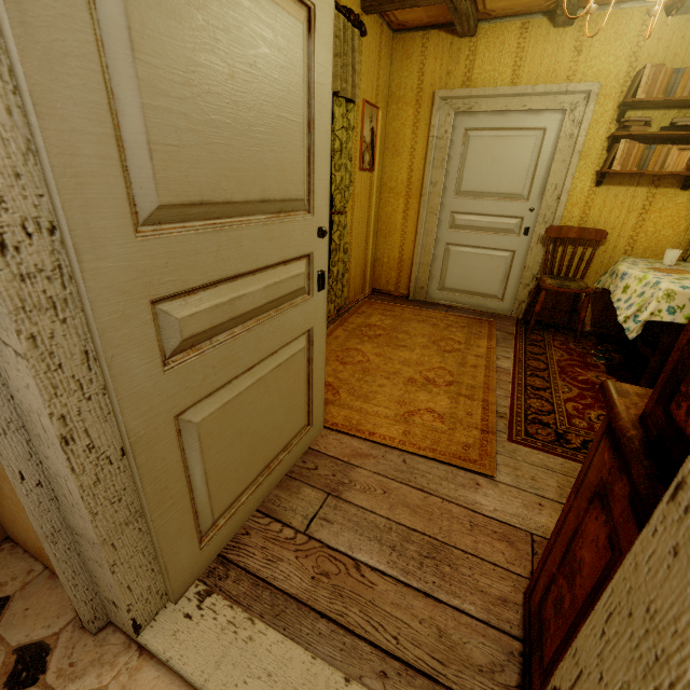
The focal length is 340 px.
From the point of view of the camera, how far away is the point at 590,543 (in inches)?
34.8

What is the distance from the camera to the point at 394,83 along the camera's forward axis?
154 inches

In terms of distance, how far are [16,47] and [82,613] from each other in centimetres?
150

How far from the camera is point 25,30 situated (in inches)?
22.4

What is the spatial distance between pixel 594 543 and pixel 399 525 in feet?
2.94

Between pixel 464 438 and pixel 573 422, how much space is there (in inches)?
33.4

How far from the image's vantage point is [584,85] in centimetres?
322

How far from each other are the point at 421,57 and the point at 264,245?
12.6 ft

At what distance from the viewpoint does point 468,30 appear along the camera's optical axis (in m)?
3.35

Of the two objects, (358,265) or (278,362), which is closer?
(278,362)

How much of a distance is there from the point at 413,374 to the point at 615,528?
2.07 meters

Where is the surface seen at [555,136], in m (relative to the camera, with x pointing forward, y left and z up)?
(3.52, -2.15, 2.13)

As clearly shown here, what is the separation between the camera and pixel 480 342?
11.5 feet

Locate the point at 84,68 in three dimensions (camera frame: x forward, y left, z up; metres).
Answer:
(0.65, 0.49, 0.52)

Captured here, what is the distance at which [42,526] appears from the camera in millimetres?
941

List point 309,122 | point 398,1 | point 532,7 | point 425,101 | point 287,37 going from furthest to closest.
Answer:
point 425,101 > point 532,7 > point 398,1 > point 309,122 > point 287,37

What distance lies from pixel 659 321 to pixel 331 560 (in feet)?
13.3

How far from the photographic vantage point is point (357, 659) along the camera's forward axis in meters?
1.15

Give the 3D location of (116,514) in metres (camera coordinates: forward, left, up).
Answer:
(0.97, 0.64, -0.48)

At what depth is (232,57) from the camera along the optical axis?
0.94 m

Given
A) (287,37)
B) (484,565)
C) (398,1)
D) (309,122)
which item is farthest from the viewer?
(398,1)

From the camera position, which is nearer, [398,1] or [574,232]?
[398,1]

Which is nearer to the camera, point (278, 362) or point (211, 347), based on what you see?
point (211, 347)
